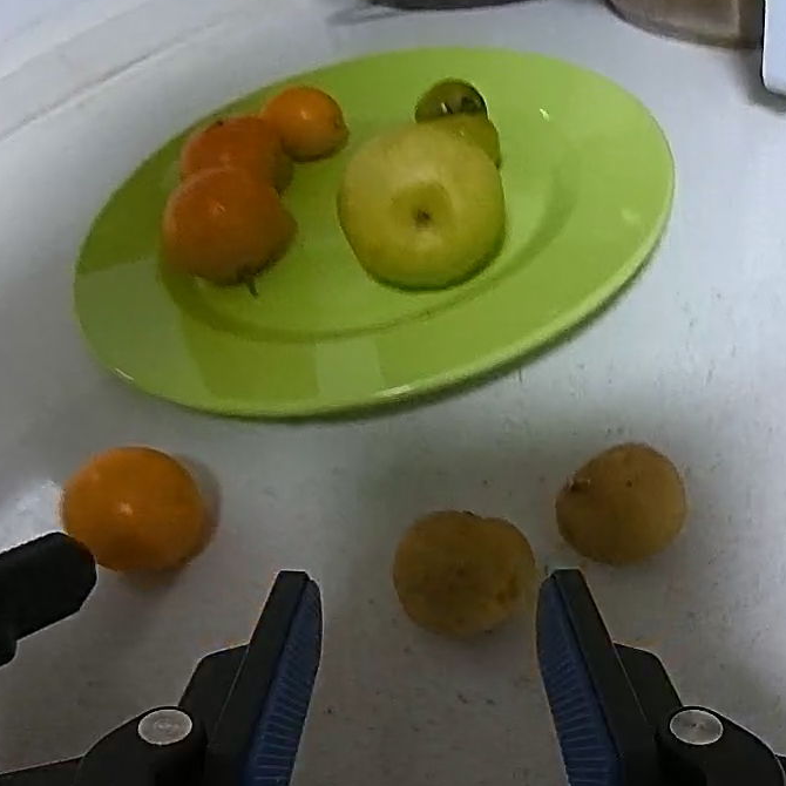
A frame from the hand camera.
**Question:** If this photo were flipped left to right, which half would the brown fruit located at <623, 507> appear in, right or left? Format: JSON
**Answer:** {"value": "left"}

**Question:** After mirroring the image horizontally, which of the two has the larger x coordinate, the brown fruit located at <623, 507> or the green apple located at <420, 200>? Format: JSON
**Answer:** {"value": "the green apple"}

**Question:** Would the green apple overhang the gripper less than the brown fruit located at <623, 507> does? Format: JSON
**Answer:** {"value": "no"}

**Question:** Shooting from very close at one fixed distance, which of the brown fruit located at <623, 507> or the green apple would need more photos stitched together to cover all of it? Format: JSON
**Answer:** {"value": "the green apple"}

